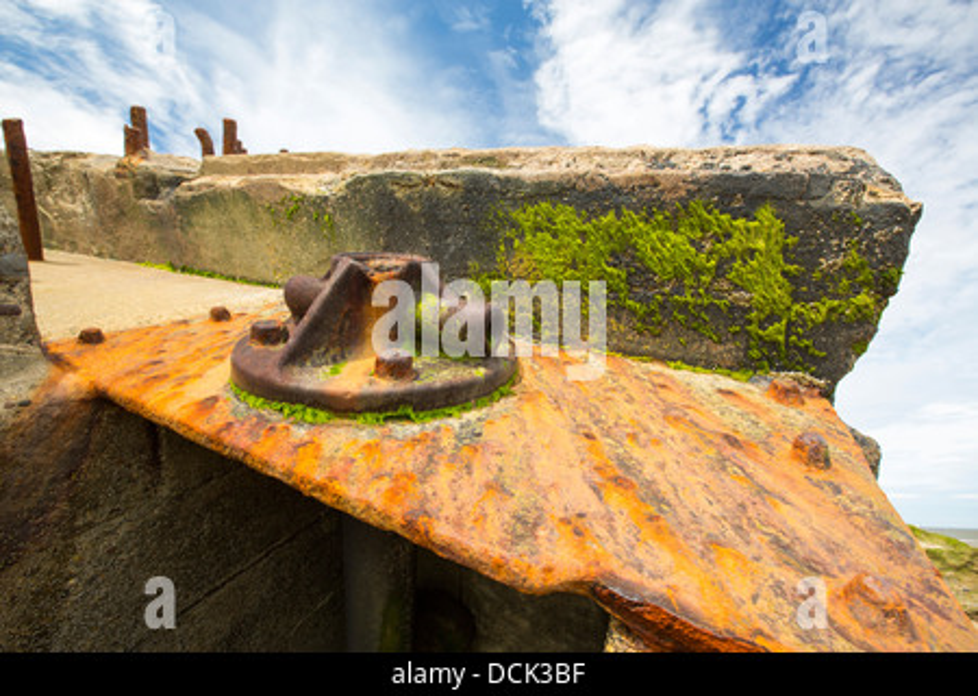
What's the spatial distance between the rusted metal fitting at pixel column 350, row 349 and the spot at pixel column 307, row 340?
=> 6.8 cm
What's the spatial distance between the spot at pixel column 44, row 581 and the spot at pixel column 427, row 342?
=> 68.1 cm
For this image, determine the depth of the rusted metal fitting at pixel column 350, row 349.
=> 77.7 cm
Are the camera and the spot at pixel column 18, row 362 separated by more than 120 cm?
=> Nope
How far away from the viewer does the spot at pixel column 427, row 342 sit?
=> 78.6 cm
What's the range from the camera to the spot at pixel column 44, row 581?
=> 78.8 cm
